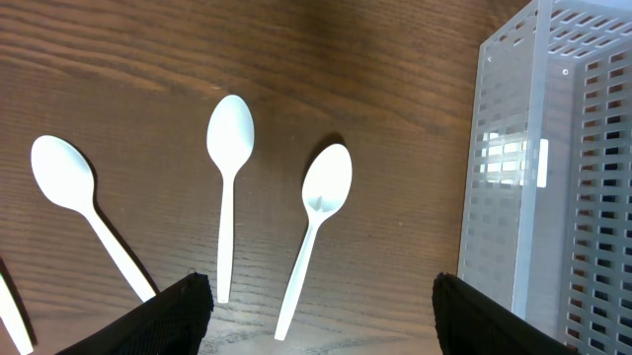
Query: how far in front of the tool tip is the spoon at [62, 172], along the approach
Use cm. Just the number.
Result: 15.1
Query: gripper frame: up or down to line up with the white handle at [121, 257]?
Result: down
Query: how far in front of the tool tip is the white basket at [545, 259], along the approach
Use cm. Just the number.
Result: 16.6
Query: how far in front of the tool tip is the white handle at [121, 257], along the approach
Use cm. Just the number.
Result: 12.6
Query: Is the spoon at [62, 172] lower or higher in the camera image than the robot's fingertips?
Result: higher
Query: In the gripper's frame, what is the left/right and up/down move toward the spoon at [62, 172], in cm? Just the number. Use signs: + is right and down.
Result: -19.7, 3.1
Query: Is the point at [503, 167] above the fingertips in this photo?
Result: yes
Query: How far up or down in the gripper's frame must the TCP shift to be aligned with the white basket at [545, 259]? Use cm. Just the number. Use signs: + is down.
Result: 12.9
